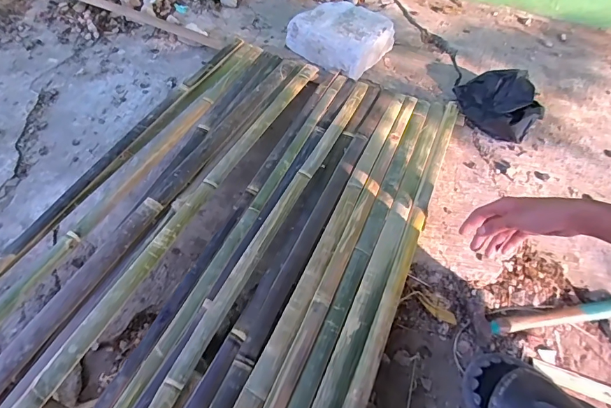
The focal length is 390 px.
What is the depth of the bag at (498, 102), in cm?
88.4
